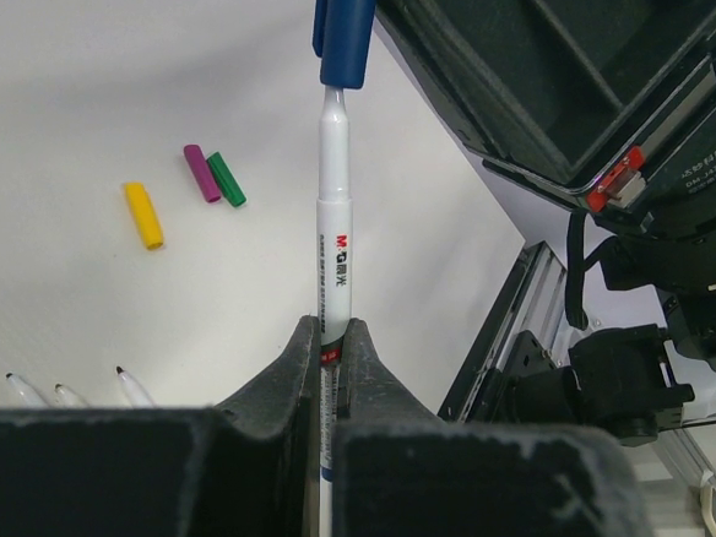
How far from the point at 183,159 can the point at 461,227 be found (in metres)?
0.326

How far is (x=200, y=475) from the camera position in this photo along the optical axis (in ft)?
0.110

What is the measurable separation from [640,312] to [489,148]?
2.117 feet

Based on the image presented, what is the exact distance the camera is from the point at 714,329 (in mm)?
220

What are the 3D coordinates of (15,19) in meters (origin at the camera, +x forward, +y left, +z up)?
(0.296, 0.212, 0.154)

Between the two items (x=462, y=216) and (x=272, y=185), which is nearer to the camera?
(x=272, y=185)

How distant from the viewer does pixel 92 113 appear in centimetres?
30.4

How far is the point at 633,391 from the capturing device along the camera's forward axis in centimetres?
35.6

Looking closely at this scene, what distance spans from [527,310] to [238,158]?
15.07 inches

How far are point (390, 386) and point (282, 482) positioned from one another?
0.046m

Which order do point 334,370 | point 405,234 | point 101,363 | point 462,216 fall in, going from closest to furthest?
point 334,370 < point 101,363 < point 405,234 < point 462,216

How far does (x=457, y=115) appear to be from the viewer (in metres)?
0.145

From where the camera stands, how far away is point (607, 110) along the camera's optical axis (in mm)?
126

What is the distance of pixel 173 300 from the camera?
28.9 centimetres

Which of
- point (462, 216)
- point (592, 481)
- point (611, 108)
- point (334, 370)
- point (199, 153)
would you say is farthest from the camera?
point (462, 216)

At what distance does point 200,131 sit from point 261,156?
5.2 centimetres

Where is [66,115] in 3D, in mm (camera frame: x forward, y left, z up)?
(292, 178, 93)

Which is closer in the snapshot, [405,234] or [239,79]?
[239,79]

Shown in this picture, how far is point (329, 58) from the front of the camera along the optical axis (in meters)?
0.113

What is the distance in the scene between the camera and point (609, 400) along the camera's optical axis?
14.35 inches

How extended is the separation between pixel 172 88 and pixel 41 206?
141 millimetres

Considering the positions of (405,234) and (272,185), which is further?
(405,234)

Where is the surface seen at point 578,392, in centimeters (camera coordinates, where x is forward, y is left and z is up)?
(41.3, -19.1, -10.8)
